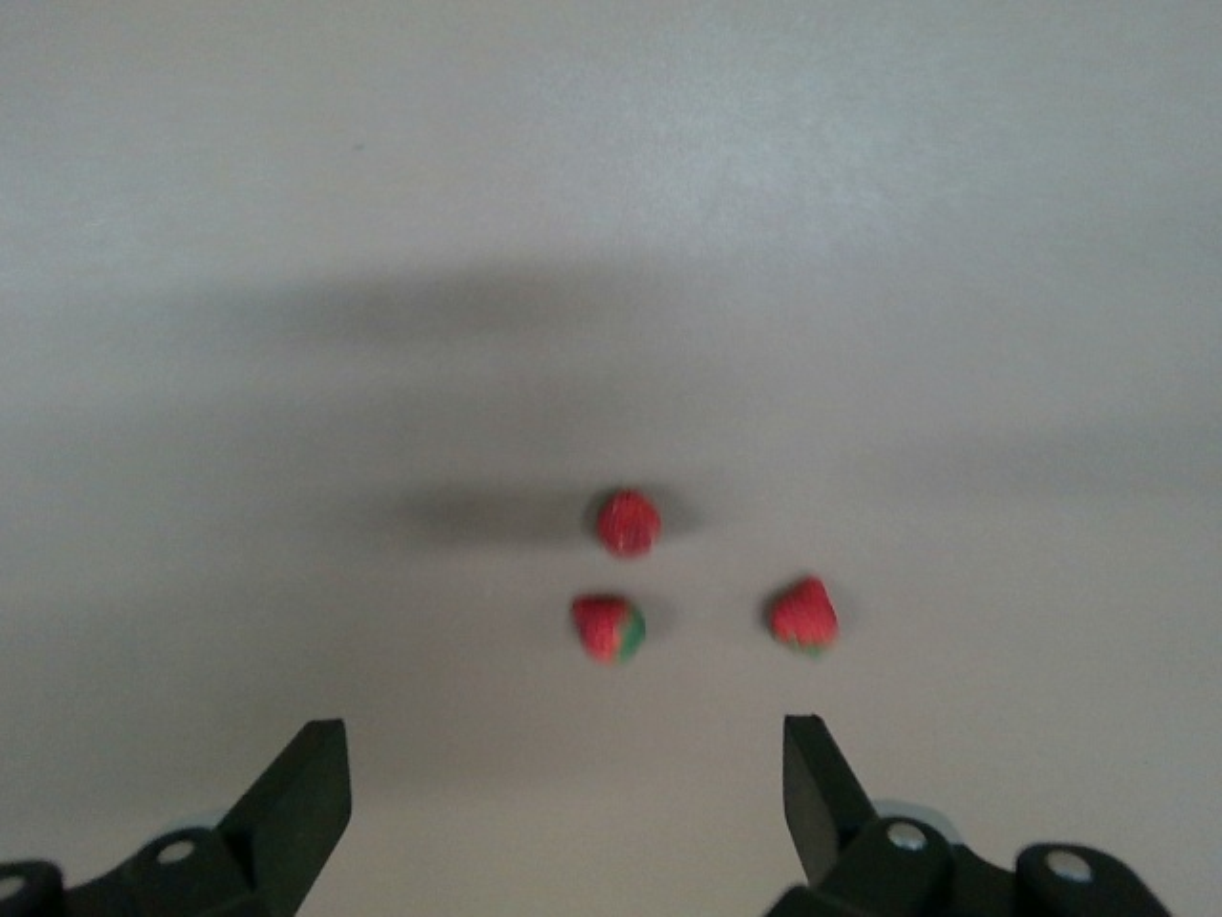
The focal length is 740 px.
Question: Give me the depth of the red berry seen at (631, 524). Measure in mm. Answer in a sentence.
Answer: From the look of it, the red berry seen at (631, 524) is 342 mm from the camera.

Question: What gripper opening do I need for the red berry seen at (631, 524) in mm? Answer in a sentence.
Answer: A gripper closing on the red berry seen at (631, 524) needs an opening of about 29 mm.

